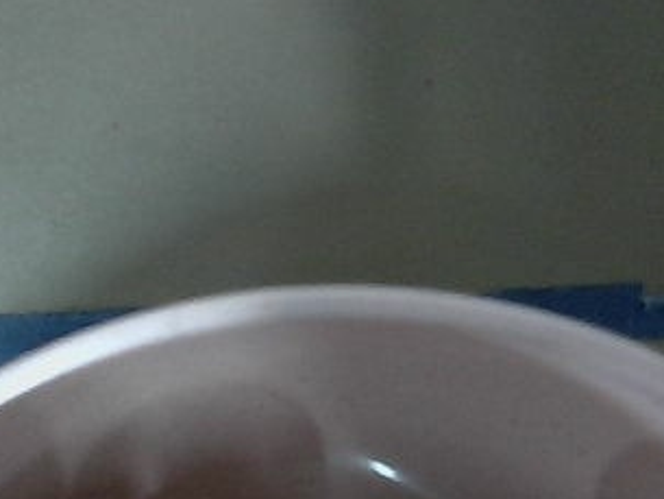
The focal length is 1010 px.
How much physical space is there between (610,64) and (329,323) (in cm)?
6.4

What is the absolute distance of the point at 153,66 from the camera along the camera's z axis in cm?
16.3

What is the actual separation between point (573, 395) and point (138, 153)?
7.9cm

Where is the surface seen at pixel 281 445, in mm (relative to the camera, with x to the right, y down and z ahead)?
(-8, 32, 163)

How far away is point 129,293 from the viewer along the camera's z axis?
0.167 metres

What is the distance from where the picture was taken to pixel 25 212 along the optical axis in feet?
0.537

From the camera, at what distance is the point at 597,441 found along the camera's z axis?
0.161 meters

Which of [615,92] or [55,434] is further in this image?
[615,92]

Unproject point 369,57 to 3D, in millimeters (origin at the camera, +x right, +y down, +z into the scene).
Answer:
(6, -31, 167)

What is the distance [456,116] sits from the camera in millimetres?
169

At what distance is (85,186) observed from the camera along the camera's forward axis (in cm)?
16.4

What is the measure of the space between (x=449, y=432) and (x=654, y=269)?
0.149 feet

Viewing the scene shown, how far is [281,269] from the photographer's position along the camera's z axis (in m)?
0.169

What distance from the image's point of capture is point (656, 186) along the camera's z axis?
17.4 centimetres

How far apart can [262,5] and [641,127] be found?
0.215 ft

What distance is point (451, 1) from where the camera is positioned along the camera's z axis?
167mm

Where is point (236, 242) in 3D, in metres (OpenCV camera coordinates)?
(-0.016, -0.001, 0.168)

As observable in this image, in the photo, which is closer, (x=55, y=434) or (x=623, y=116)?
(x=55, y=434)

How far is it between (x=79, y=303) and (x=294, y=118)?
1.86 inches

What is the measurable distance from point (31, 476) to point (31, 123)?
5.7cm
